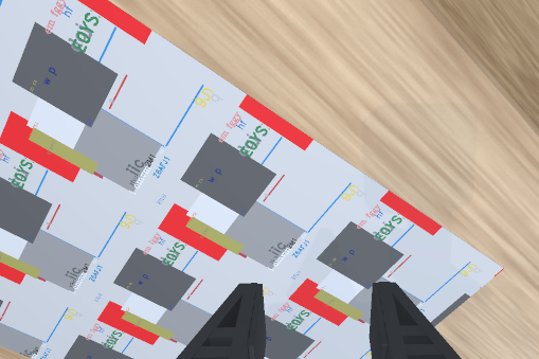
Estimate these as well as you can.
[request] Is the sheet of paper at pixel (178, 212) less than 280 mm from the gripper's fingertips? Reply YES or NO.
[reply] YES
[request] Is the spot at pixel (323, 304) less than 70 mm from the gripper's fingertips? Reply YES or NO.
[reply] NO
